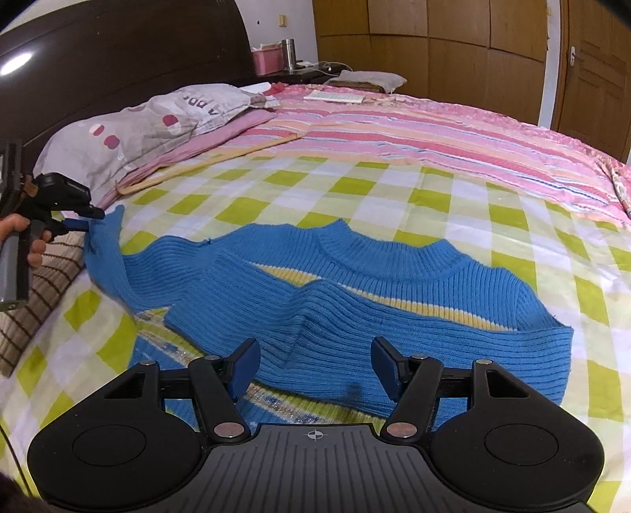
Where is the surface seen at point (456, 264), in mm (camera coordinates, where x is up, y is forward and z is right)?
(8, 258, 133)

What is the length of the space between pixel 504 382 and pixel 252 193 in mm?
399

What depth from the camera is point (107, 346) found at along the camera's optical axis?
238 millimetres

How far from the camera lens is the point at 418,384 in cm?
7.5

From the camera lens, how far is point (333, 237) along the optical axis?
0.992 ft

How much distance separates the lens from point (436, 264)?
10.24 inches

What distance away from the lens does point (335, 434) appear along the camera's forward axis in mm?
58

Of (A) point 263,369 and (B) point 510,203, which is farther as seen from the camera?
(B) point 510,203

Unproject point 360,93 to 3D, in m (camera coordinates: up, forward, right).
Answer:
(0.707, 1.004, 0.175)

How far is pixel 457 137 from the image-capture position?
22.90 inches

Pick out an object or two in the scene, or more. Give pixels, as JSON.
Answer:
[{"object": "blue sweater", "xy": [355, 292]}]

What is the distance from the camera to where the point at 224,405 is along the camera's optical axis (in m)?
0.066

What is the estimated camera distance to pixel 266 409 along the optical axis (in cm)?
18.4

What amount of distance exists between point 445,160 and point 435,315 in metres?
0.382

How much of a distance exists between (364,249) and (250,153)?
43.4 centimetres

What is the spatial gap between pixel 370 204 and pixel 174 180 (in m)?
0.380

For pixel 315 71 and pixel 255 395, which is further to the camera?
pixel 315 71

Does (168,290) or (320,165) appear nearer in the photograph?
(168,290)
